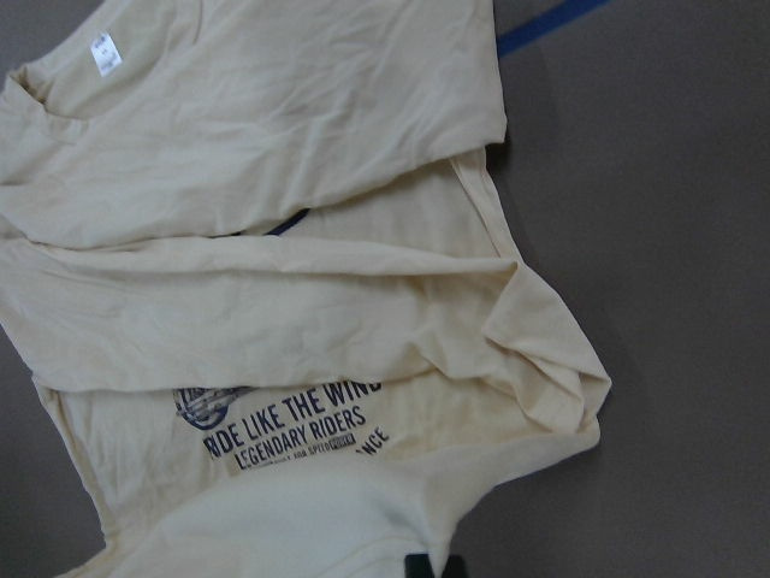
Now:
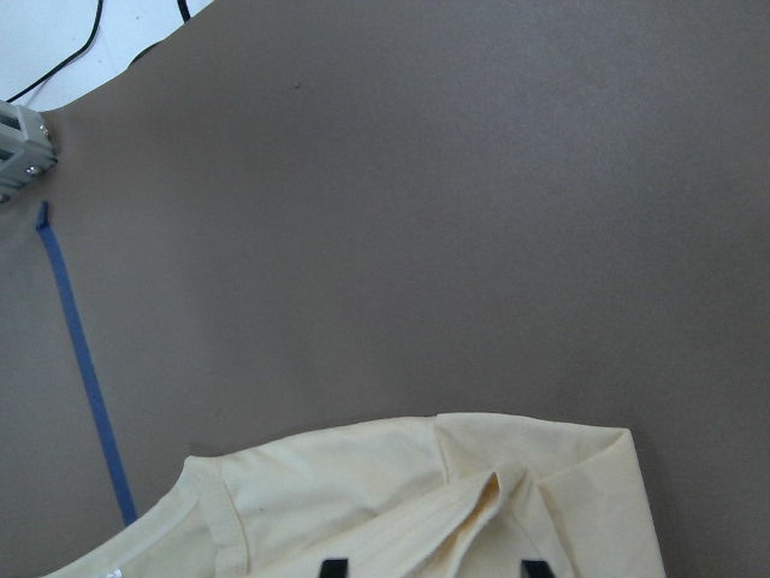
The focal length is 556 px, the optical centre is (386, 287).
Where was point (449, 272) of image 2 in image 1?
out of view
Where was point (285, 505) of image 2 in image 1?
out of view
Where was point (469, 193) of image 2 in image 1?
out of view
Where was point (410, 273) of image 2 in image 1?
out of view
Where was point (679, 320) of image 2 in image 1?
out of view
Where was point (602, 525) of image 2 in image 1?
out of view
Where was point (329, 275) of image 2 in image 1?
out of view
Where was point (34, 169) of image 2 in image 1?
out of view
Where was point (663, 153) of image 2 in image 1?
out of view
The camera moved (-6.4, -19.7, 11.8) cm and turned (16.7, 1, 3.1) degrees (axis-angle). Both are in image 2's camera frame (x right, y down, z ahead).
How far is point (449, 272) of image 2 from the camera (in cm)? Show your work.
Match in image 1: out of view, so can't triangulate
Depth by eye ≈ 25.2 cm
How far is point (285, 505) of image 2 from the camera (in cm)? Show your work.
Match in image 1: out of view, so can't triangulate
Depth by eye ≈ 26.2 cm
